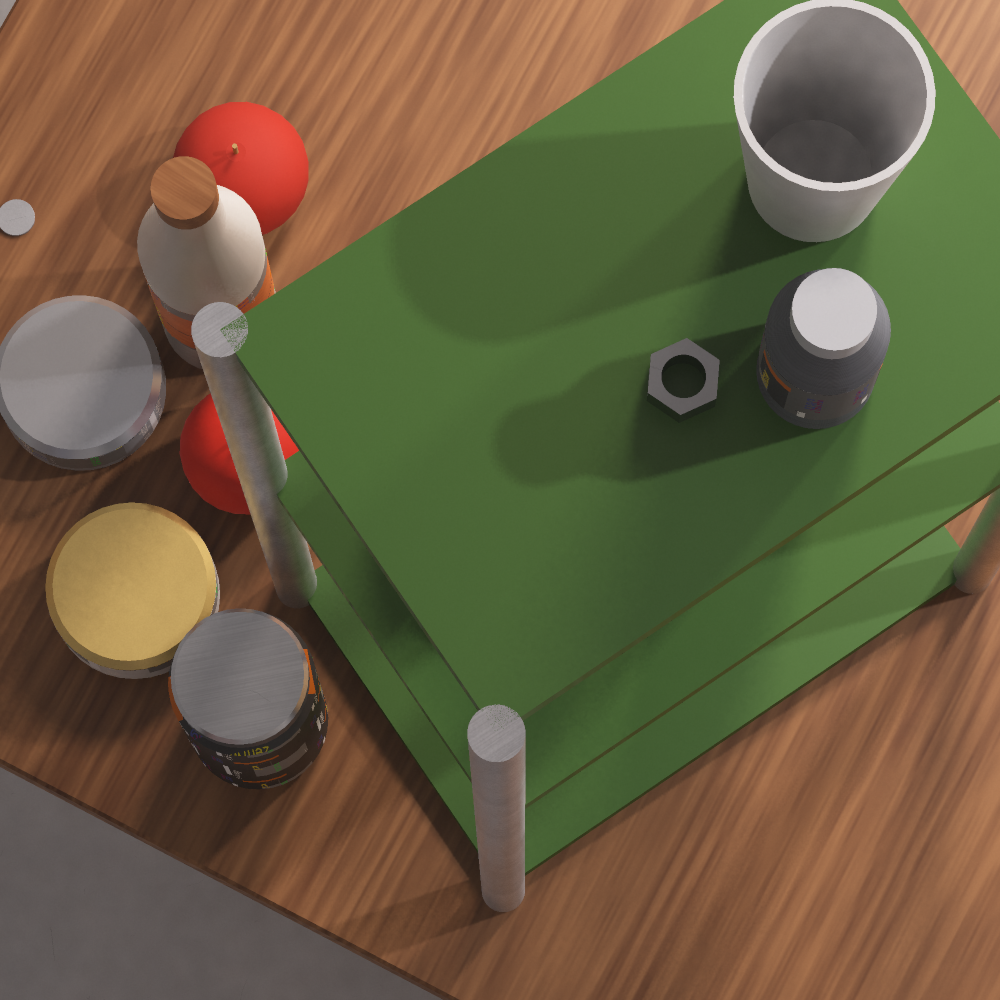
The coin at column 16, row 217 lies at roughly 205 centimeters from the camera.
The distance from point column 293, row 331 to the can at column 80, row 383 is 52 centimeters.
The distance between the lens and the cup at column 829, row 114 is 150 centimeters.
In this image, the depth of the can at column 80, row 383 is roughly 200 centimeters.
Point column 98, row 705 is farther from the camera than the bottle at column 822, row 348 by 60 centimeters.
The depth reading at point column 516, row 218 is 150 centimeters.
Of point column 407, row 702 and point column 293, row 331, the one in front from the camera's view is point column 293, row 331.
